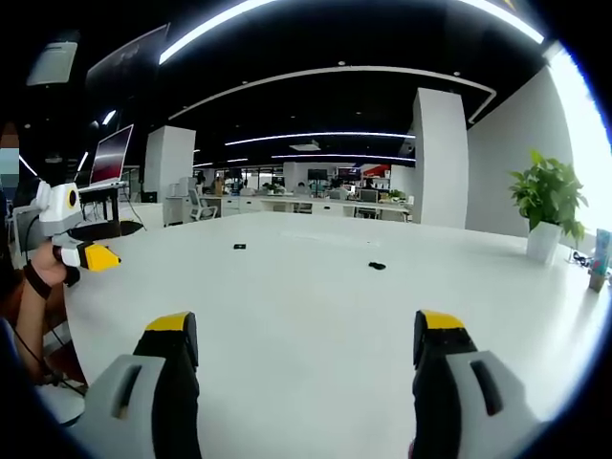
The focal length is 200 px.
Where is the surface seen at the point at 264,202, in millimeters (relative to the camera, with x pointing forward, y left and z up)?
(2890, 578, 418)

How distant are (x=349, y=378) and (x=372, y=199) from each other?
12.540 feet

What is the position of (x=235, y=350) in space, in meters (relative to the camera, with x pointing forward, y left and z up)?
(0.145, 0.059, -0.103)

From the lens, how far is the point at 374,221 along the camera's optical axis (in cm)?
92.1

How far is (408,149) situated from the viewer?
450.7 cm

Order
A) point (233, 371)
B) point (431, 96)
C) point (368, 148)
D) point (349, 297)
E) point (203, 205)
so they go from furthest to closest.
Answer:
1. point (368, 148)
2. point (203, 205)
3. point (431, 96)
4. point (349, 297)
5. point (233, 371)

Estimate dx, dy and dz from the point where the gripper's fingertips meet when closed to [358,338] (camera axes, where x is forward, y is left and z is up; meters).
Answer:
(0.039, -0.040, -0.047)

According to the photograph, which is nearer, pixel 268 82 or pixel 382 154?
pixel 268 82

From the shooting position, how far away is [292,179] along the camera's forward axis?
4709 mm

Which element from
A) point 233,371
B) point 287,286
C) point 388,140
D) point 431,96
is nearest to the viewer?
point 233,371

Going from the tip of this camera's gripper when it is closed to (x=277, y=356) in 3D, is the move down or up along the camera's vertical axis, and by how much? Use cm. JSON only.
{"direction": "down", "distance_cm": 4.9}

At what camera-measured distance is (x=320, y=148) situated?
474.9cm

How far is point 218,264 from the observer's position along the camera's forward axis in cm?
34.2

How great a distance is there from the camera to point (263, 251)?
17.09 inches

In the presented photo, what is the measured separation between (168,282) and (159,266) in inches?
3.24

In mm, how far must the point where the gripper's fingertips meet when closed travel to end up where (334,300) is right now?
119

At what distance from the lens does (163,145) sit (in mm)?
3536

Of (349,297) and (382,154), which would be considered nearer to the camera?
(349,297)

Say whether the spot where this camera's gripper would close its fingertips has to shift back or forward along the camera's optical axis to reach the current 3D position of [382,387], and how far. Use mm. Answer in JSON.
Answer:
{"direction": "back", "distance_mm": 22}

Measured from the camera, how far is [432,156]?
6.401 ft

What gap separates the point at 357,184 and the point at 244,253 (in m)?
4.331

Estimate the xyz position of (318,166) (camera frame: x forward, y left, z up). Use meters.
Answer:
(4.730, -0.361, 1.555)

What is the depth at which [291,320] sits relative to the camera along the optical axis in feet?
0.645

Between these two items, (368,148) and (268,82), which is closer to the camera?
(268,82)

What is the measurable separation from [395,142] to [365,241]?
5047 mm

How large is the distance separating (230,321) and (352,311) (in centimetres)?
13.5

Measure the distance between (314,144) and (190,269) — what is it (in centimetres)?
478.3
